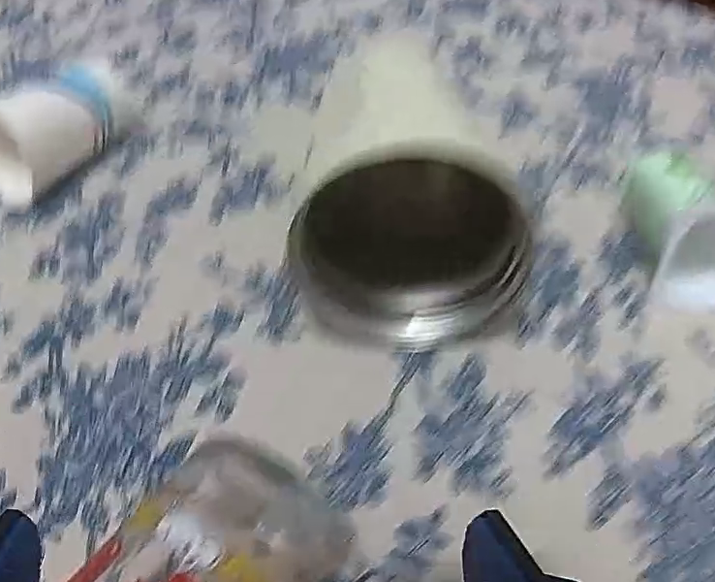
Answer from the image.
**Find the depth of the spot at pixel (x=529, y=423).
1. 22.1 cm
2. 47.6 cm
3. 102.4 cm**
1

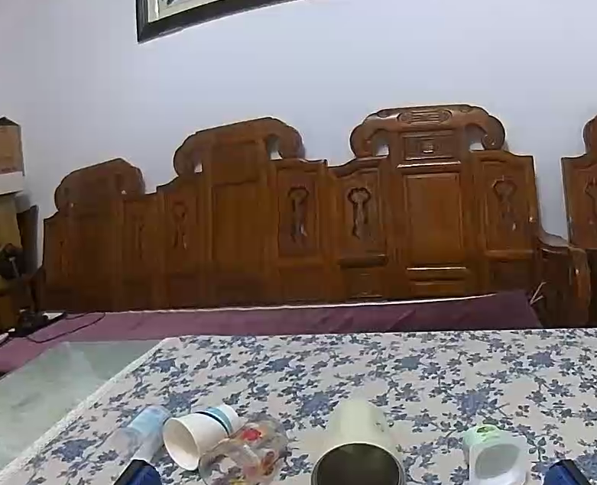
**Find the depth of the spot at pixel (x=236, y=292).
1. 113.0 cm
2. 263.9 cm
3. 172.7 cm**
3

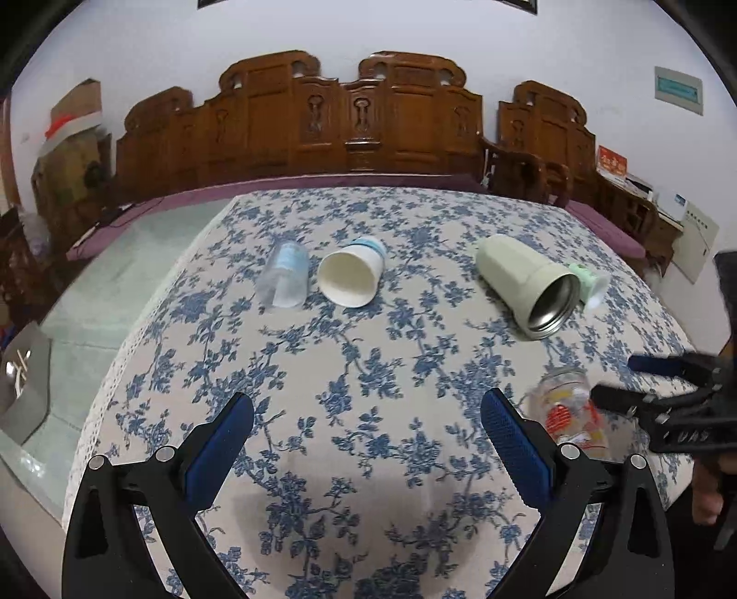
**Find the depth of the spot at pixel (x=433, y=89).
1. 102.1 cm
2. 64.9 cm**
1

